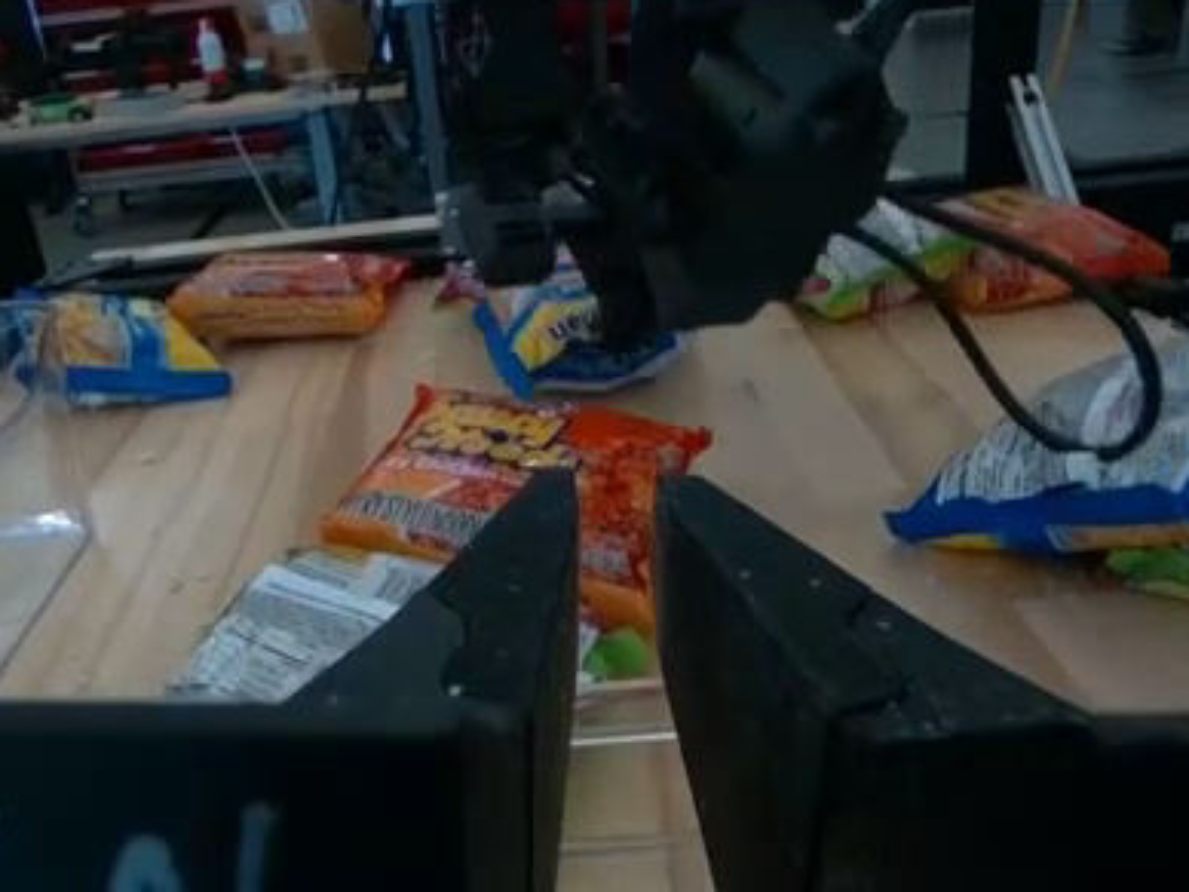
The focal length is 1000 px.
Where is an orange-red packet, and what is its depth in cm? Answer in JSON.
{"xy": [258, 292], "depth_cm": 66.3}
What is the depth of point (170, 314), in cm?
65.8
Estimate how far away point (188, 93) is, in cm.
321.9
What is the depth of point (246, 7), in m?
3.041
